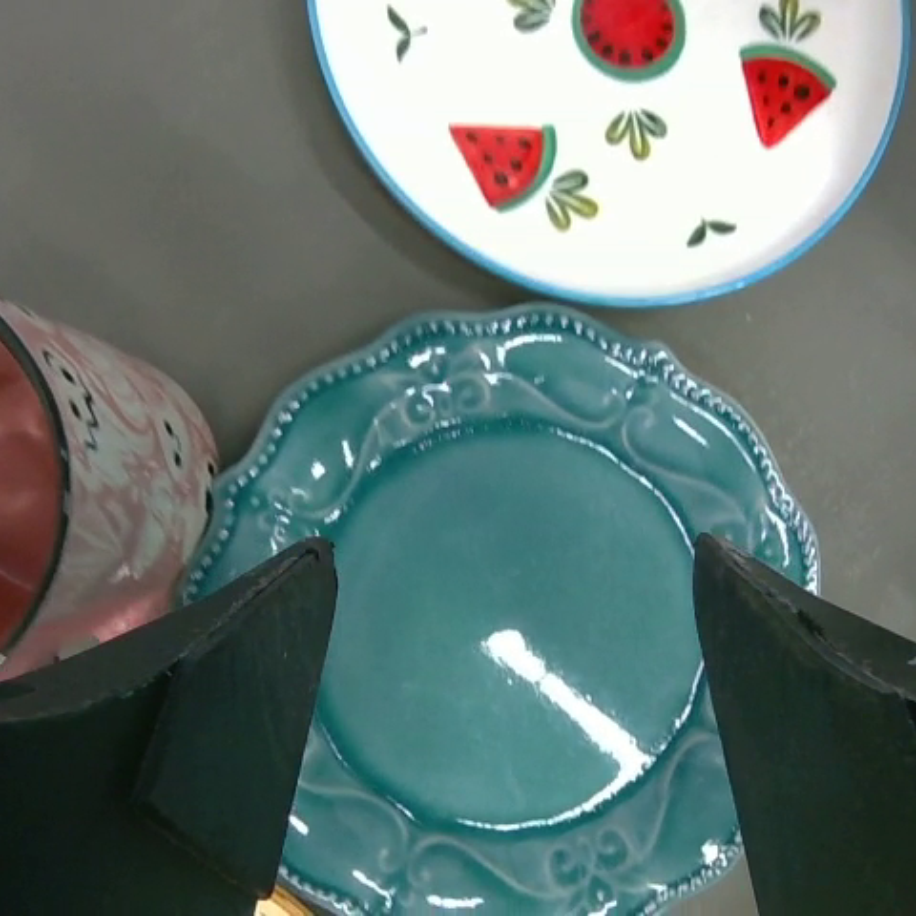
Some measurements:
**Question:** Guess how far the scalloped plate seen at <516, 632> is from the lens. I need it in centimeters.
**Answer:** I'd estimate 24.9 centimetres.

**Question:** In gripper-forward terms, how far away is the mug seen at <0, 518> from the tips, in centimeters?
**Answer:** 4.7 centimetres more.

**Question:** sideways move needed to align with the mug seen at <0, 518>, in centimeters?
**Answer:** 15.4 centimetres left to line up with the mug seen at <0, 518>.

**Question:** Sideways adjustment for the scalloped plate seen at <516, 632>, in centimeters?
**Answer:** It comes to 0.2 centimetres right.

